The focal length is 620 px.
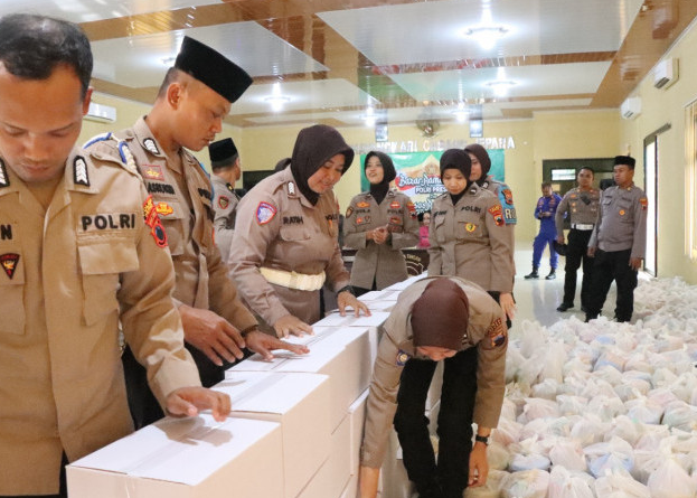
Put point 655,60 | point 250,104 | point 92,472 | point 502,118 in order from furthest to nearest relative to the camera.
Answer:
1. point 502,118
2. point 250,104
3. point 655,60
4. point 92,472

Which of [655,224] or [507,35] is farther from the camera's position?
[655,224]

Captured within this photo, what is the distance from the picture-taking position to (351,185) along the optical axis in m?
13.8

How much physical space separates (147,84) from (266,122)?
425 centimetres

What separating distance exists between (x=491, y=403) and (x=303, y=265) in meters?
0.76

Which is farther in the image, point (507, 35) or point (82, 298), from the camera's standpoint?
point (507, 35)

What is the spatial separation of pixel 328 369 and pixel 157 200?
1.83ft

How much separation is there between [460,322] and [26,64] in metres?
1.18

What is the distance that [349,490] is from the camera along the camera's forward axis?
169cm

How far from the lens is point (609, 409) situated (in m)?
2.64

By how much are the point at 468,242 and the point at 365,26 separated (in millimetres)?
3013

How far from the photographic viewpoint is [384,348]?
1.78 metres

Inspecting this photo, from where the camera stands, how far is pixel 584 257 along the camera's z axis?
6043mm

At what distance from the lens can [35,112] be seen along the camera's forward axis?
0.85 m

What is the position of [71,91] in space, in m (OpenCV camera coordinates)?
(-0.39, -0.22, 0.88)

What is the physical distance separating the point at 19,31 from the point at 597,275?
5.01m

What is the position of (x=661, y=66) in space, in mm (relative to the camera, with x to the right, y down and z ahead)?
(3490, -2031, 6907)

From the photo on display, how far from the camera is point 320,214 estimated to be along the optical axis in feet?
7.17

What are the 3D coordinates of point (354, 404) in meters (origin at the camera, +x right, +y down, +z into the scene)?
(0.02, 0.44, 1.77)

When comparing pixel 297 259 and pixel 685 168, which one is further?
pixel 685 168

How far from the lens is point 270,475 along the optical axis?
1075 mm

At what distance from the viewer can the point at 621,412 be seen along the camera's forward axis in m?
2.67

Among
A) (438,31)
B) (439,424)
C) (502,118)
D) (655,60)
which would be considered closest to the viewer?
(439,424)
